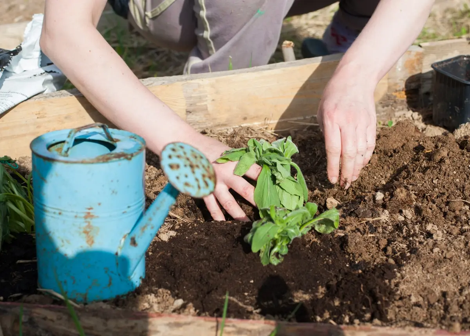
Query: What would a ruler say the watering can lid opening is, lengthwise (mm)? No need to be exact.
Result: 156 millimeters
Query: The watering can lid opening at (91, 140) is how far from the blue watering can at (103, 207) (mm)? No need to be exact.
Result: 108 millimeters
